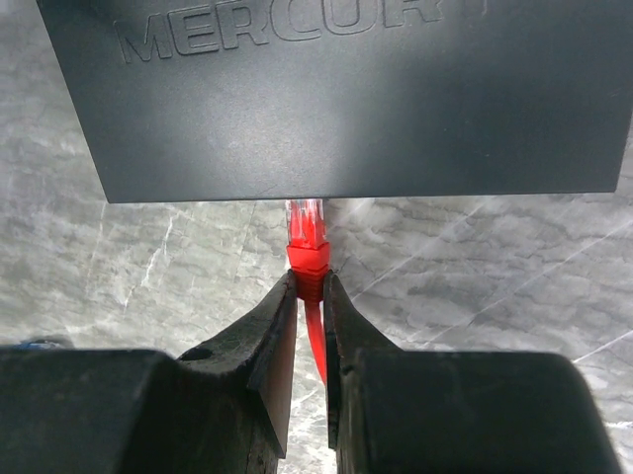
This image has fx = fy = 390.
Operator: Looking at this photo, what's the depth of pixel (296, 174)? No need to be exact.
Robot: 4 in
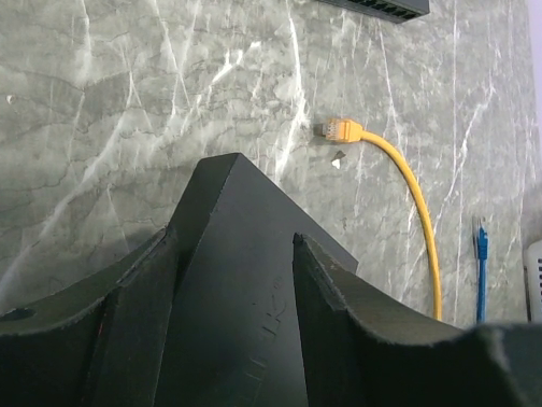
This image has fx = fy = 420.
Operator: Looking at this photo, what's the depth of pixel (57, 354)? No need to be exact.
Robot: 2 in
